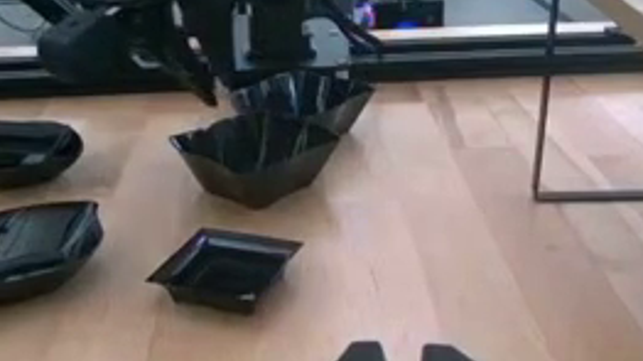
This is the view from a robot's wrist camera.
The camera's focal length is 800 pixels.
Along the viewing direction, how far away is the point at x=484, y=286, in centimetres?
That's 41.8 centimetres.
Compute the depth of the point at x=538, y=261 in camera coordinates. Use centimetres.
Its depth is about 44.1 centimetres.
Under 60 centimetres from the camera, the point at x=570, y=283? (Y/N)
Y
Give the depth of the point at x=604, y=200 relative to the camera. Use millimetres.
Depth: 509 millimetres.
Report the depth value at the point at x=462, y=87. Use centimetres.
72.7 centimetres from the camera.
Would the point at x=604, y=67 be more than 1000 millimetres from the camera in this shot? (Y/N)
N
